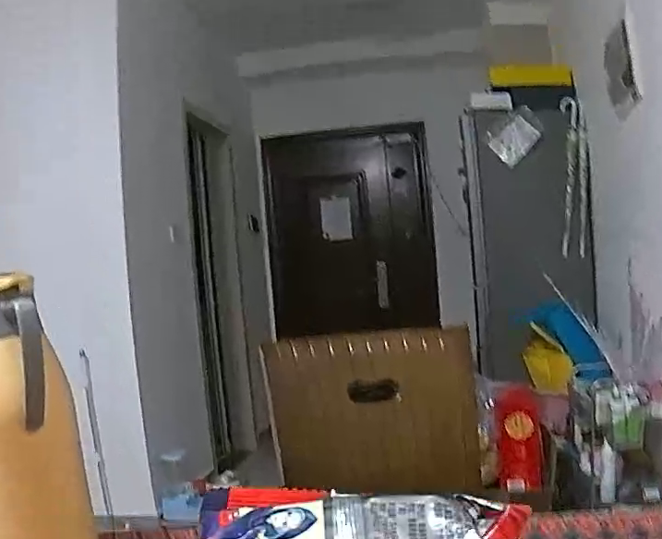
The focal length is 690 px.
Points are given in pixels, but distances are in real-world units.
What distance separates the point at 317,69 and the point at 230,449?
106.01 inches

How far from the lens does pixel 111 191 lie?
2.853m

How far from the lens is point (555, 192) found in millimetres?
3012

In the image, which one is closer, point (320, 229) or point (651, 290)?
point (651, 290)

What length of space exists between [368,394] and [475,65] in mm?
3997

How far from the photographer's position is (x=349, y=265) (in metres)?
4.971

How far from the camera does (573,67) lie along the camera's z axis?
3022 millimetres

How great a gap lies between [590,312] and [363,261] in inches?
86.84

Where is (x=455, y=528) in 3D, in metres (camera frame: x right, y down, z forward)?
(0.023, 0.046, 0.117)

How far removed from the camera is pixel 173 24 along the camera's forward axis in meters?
3.571

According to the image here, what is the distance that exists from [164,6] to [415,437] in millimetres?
3017

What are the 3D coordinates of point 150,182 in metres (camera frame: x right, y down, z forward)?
(-0.839, -0.433, 3.156)

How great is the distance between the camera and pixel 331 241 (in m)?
4.993

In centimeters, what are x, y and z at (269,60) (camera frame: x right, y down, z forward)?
(-43.0, -149.5, 470.8)

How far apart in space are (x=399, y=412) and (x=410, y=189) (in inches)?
150.03

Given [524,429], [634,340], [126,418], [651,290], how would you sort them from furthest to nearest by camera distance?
[126,418], [634,340], [651,290], [524,429]

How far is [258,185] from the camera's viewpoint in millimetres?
4969

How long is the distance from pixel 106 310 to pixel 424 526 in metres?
2.906

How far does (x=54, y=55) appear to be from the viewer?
9.501 ft

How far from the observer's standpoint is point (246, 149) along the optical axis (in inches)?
188.07

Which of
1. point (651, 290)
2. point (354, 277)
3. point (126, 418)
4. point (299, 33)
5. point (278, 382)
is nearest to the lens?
point (278, 382)

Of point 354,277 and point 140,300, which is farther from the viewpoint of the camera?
point 354,277

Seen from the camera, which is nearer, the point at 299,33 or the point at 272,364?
the point at 272,364
